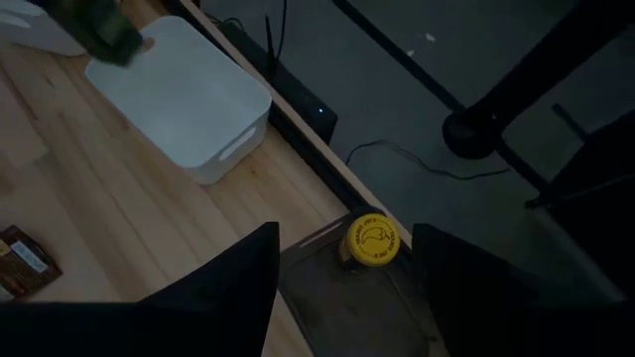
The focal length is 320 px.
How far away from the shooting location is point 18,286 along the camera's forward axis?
1.136 ft

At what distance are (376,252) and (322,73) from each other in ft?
4.405

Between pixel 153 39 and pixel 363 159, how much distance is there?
104.9cm

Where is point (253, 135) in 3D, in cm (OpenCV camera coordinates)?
(-8.2, -5.5, 40.1)

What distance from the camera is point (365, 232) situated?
0.309 meters

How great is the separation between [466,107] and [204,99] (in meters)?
1.403

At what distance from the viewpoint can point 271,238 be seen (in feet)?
0.306

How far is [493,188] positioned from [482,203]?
0.094 metres

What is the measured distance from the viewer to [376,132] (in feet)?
4.725

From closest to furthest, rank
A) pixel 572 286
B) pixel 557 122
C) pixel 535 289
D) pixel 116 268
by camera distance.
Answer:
pixel 535 289, pixel 116 268, pixel 572 286, pixel 557 122

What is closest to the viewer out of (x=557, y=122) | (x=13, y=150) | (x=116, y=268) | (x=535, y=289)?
(x=535, y=289)

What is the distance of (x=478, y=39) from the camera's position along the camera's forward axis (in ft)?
5.617

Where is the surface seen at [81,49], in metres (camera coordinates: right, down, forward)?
(-0.343, -0.189, 0.460)

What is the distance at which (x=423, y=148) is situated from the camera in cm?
143.7

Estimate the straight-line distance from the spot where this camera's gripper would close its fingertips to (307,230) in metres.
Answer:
0.314

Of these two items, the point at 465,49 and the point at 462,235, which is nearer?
the point at 462,235

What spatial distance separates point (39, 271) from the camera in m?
0.354

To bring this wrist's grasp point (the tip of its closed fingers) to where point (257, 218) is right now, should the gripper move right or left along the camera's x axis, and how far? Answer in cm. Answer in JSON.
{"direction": "left", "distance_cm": 9.1}

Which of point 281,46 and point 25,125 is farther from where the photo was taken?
point 281,46

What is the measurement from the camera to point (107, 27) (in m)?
0.317

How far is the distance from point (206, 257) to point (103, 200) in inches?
5.92

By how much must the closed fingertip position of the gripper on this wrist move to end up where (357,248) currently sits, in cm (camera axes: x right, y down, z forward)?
(2.5, 4.6, 19.6)

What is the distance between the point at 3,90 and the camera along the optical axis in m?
0.438

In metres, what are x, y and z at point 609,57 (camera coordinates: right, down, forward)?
(1.608, -0.682, 1.775)

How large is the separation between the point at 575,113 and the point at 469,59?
589 mm

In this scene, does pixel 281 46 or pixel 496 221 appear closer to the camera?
pixel 496 221

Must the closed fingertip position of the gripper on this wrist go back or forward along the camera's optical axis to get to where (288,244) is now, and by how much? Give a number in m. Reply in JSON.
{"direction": "forward", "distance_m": 0.301}
